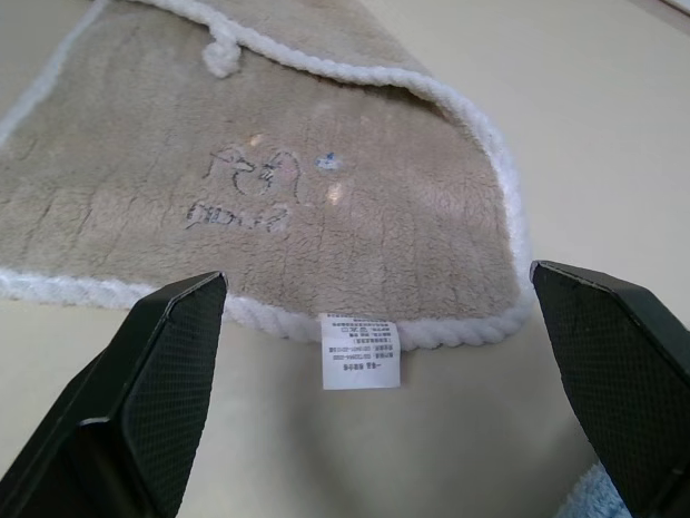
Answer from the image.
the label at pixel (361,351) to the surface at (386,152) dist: 0.096 m
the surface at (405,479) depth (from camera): 0.124 m
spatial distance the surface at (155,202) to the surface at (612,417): 0.154 m
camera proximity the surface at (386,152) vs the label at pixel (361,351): the label at pixel (361,351)
